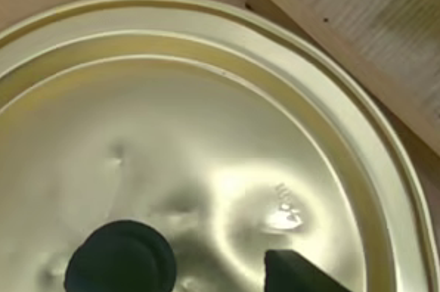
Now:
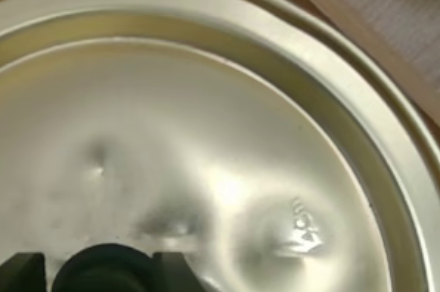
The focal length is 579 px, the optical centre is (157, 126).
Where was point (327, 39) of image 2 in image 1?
[308, 60]
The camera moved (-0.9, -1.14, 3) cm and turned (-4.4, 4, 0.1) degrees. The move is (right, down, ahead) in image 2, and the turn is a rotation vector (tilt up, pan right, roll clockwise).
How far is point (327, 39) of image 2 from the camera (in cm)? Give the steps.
Match in image 1: (308, 60)
Lens distortion: small
Without the rotation = (308, 60) rotated by (4.4, -4, -0.1) degrees = (267, 16)
Disparity in x = 267 − 327 = -60 px
Pixels from centre = 267 − 157 = 110 px
Depth = (focal length × move right − pixels from centre × move ahead) ÷ disparity = (579 × (-0.9) − 110 × 3) ÷ (-60) = (-521.1 − 330) ÷ (-60) = -851.1 ÷ (-60) = 14.2 cm
